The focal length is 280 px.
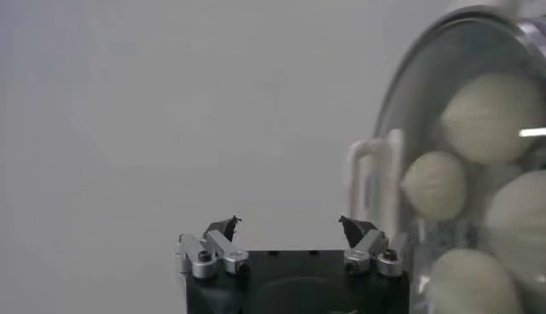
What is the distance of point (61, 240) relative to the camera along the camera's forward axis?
1.871ft

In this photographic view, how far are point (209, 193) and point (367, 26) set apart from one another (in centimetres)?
43.9

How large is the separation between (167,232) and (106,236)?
128 millimetres

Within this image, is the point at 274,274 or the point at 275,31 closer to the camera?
the point at 274,274

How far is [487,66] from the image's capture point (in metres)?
0.249

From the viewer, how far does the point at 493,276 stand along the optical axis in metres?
0.221

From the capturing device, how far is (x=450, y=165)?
291 mm

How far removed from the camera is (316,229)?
0.555m

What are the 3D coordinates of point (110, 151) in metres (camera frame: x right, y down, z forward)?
(-0.327, -0.014, 0.557)

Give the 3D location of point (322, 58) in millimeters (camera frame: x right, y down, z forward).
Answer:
(90, -188, 527)

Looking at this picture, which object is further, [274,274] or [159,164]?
[159,164]

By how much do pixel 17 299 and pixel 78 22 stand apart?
1.883 feet

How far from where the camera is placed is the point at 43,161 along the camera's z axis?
22.33 inches

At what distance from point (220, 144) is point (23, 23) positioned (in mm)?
439

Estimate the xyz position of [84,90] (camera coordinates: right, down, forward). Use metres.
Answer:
(-0.377, -0.135, 0.550)

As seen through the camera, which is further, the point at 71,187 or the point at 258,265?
the point at 71,187

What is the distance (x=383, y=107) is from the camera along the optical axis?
1.135 ft

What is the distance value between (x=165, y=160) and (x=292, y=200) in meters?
0.262

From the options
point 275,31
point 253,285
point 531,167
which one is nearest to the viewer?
point 253,285

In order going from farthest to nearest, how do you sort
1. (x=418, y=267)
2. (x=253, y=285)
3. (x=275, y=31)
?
(x=275, y=31) → (x=418, y=267) → (x=253, y=285)

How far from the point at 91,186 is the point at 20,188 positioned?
0.153m

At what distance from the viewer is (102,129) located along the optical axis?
0.555m

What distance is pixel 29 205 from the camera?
0.571m
